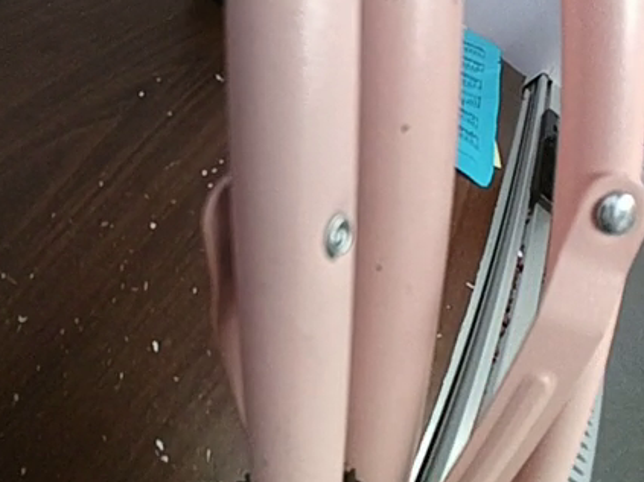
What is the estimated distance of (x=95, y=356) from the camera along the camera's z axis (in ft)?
0.74

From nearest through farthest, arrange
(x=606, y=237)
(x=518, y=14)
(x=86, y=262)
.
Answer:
(x=606, y=237) < (x=86, y=262) < (x=518, y=14)

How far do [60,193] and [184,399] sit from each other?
0.444 ft

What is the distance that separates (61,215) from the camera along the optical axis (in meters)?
0.26

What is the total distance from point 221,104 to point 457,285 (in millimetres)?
215

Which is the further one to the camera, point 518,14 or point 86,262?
point 518,14

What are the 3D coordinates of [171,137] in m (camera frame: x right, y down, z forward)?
(-0.098, -0.068, 0.320)

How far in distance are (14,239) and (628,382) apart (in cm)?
47.9

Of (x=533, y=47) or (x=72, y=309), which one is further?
(x=533, y=47)

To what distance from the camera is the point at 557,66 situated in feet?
2.18

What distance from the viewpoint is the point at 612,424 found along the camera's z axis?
1.162 feet

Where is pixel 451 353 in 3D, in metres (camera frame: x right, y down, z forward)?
(0.085, 0.074, 0.325)

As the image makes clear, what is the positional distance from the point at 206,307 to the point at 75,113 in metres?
0.16

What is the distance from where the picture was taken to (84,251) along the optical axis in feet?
0.83

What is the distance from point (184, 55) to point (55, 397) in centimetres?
27.2

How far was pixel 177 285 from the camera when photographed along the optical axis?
26.8 cm

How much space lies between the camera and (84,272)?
0.25 metres

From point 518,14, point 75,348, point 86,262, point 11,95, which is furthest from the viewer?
point 518,14

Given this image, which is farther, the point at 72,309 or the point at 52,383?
the point at 72,309

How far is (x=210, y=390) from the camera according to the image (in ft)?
0.80

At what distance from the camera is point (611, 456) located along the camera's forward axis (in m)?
0.33

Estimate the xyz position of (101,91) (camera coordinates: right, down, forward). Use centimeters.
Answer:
(-14.9, -10.2, 31.5)

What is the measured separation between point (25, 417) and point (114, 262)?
96 mm
